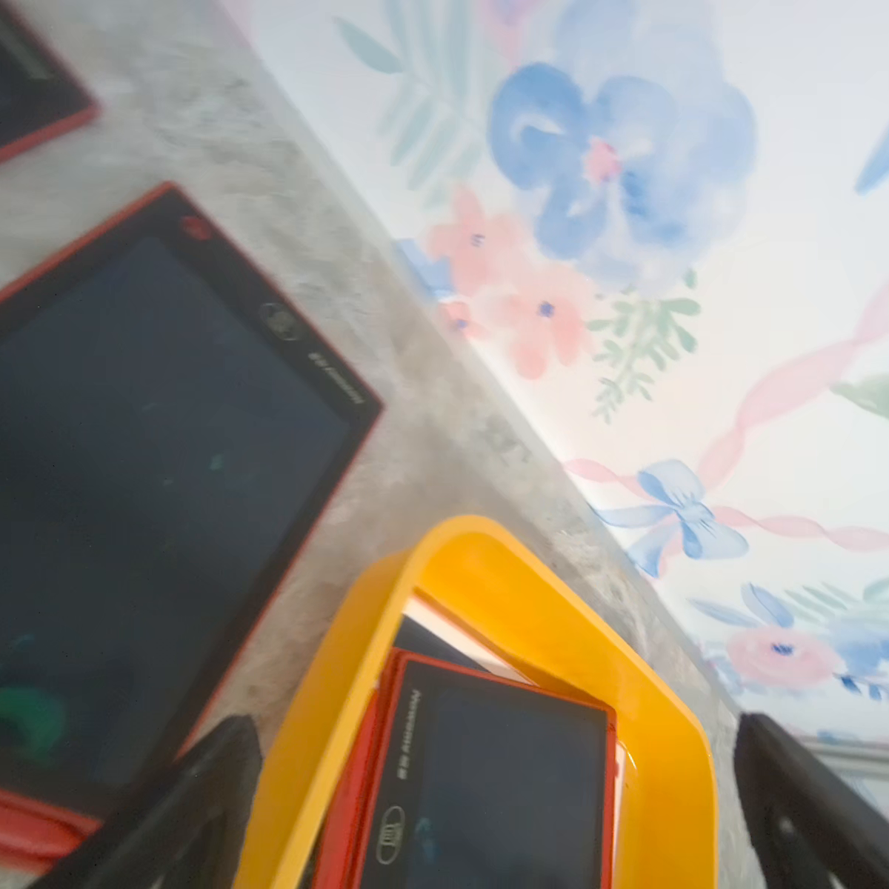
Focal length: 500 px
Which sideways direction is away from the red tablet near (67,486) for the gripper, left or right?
right

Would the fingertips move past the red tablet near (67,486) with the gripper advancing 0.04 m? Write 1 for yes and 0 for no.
0

